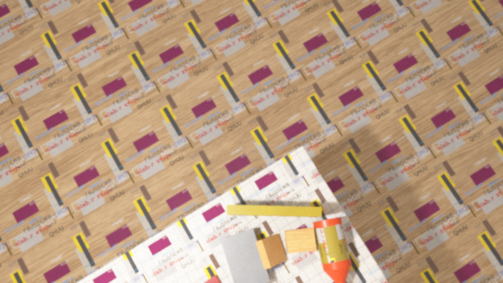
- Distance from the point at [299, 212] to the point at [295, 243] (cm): 10.1
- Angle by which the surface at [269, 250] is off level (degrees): 52
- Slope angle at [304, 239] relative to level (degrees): 0
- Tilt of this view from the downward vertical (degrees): 9
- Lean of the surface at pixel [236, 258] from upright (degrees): 90
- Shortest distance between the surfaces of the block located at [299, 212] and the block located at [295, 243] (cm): 2.5
